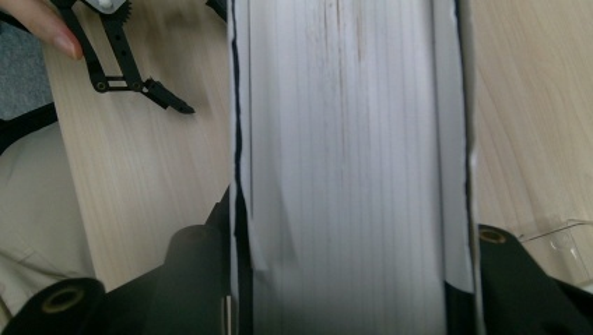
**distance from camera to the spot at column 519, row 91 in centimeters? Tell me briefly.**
Depth: 25.8 centimeters.

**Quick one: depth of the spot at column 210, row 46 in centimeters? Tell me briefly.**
About 27.2 centimeters.

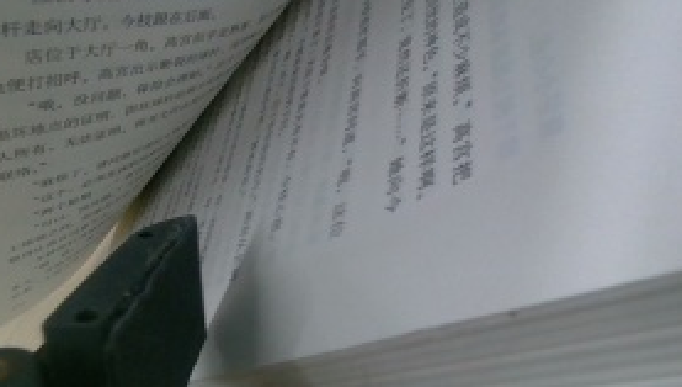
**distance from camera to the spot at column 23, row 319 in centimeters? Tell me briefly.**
Depth: 21.9 centimeters.

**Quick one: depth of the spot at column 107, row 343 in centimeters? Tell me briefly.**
About 6.3 centimeters.

